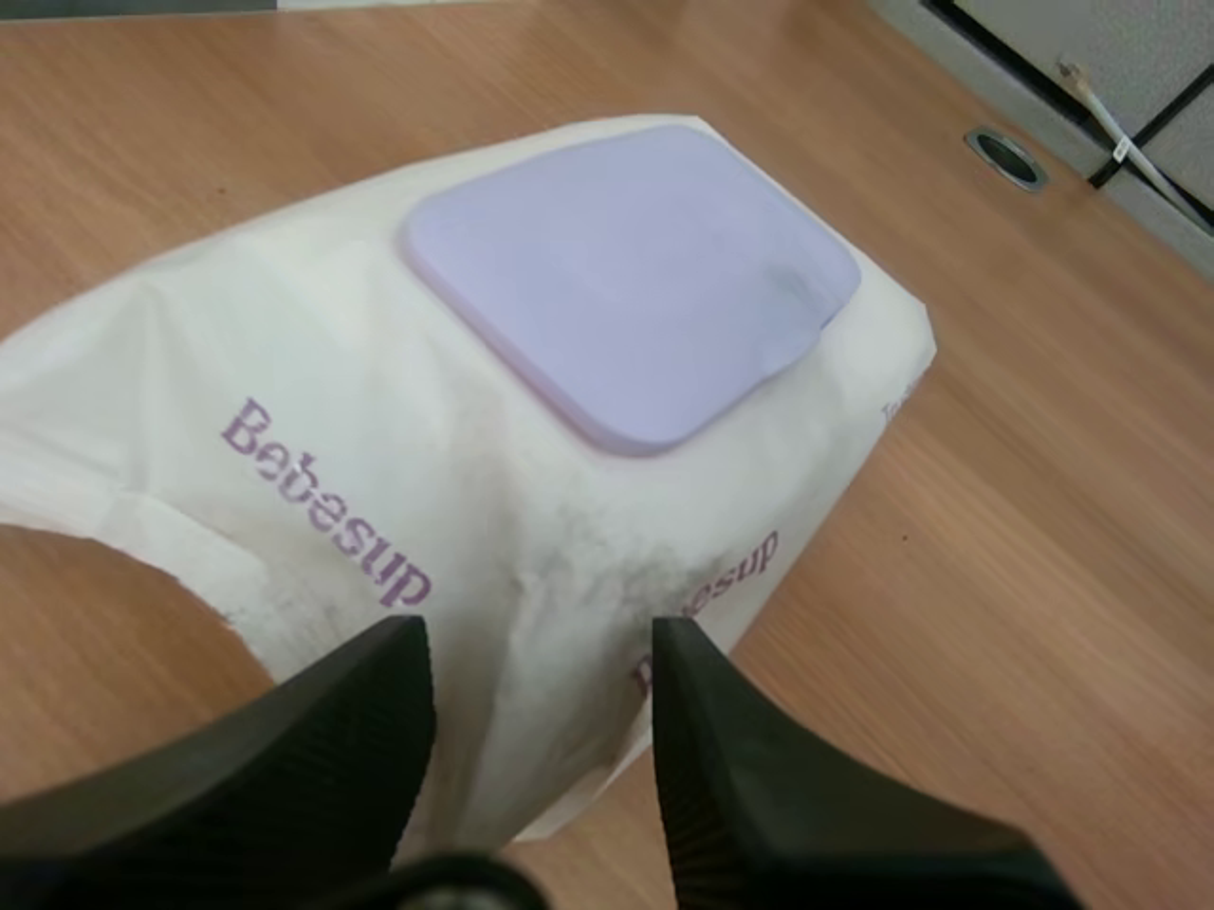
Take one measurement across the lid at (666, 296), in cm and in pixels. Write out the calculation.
Real size ≈ 7.0 cm
Edges: (528, 158), (756, 386)
Apparent size = √((756 − 528)² + (386 − 158)²) = 322 px
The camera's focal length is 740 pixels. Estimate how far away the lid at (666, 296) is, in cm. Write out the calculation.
Depth = focal length × real size / apparent size = 740 × 7.0 / 322 = 16.1 cm
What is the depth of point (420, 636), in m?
0.110
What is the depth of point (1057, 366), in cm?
38.8
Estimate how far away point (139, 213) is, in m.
0.205
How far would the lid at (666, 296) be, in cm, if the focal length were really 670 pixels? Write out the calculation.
Depth = focal length × real size / apparent size = 670 × 7.0 / 322 = 14.6 cm
